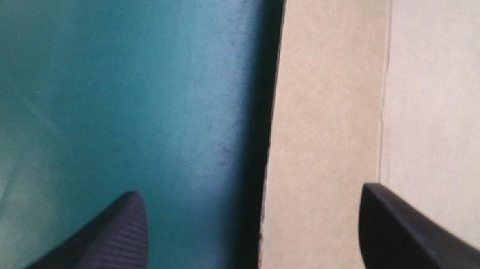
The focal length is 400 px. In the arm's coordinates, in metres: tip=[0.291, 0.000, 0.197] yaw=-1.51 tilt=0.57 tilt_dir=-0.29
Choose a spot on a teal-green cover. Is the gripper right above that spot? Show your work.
Teal-green cover: at (135, 46)
Going straight down, the gripper lands at: (206, 198)
Error right in the picture: about -0.043 m
Error up in the picture: about 0.096 m
Picture right, in the arm's axes = (cos(yaw), sin(yaw)) = (cos(-1.51), sin(-1.51)) = (0.061, -0.998)
Picture up, in the arm's axes = (-sin(yaw), cos(yaw)) = (0.998, 0.061)
Move = error right * picture right + error up * picture up = -0.043 * (0.061, -0.998) + 0.096 * (0.998, 0.061) = (0.093, 0.049) m
Goal = tip + move = (0.291, 0.000) + (0.093, 0.049) = (0.384, 0.049) m
Distance to move = sqrt(0.093^2 + 0.049^2) = 0.105 m
Lined up (within 0.02 m)? 0.105 >= 0.02, so no
